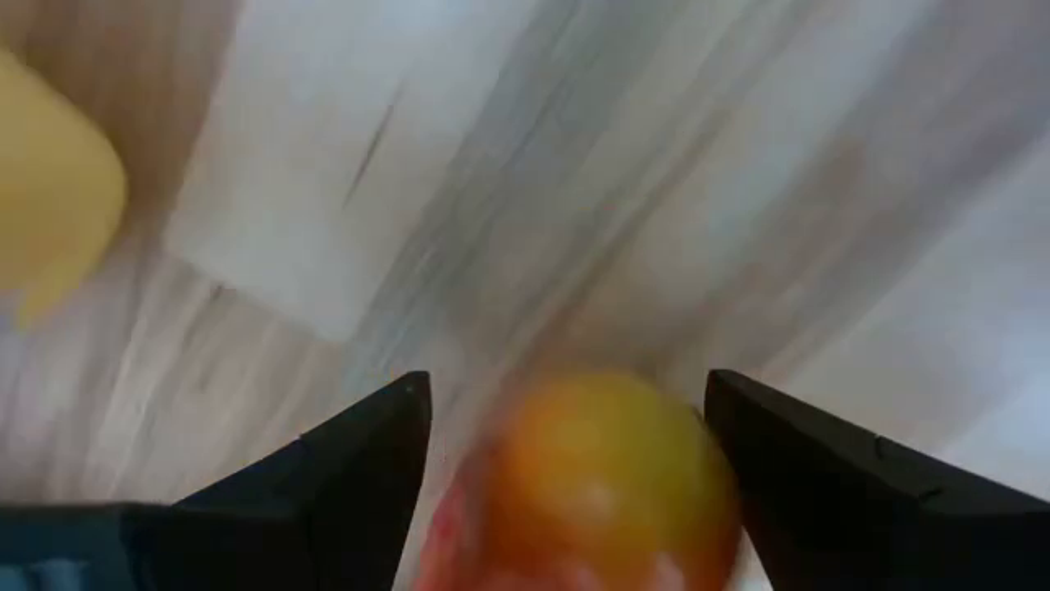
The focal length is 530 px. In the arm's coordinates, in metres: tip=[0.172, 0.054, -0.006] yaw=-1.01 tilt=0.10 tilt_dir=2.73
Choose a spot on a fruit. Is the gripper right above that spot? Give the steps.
Fruit: pixel (607, 478)
Spot straight below the gripper: (577, 393)
Offset right in the picture ≈ 0.004 m
Offset up in the picture ≈ 0.003 m
Picture right, in the arm's axes = (cos(yaw), sin(yaw)) = (cos(-1.01), sin(-1.01)) = (0.532, -0.847)
Picture up, in the arm's axes = (-sin(yaw), cos(yaw)) = (0.847, 0.532)
Move = offset right × picture right + offset up × picture up = 0.004 × (0.532, -0.847) + 0.003 × (0.847, 0.532) = (0.005, -0.002) m
New position = tip + move = (0.172, 0.054) + (0.005, -0.002) = (0.177, 0.052) m
Distance to move = √(0.005² + (-0.002)²) = 0.005 m
Lined up (within 0.02 m)? 0.005 < 0.02, so yes
